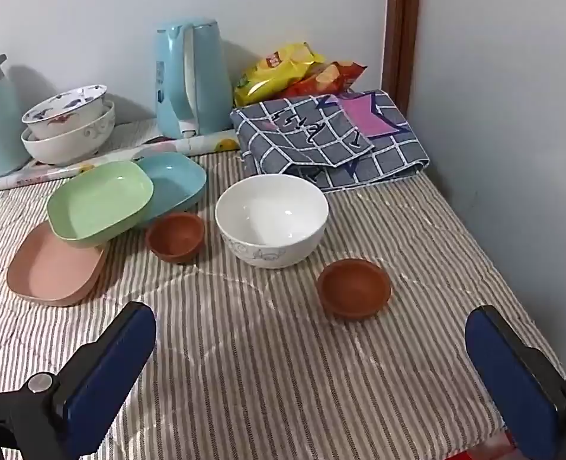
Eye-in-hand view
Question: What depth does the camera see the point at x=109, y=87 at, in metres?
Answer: 0.652

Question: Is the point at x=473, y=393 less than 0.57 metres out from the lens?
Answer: yes

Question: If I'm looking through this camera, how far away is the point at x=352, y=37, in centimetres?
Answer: 68.6

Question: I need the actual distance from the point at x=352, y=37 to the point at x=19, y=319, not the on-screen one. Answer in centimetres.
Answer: 77.4

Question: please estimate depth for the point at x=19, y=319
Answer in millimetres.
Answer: 344

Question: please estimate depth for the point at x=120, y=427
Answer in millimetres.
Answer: 267

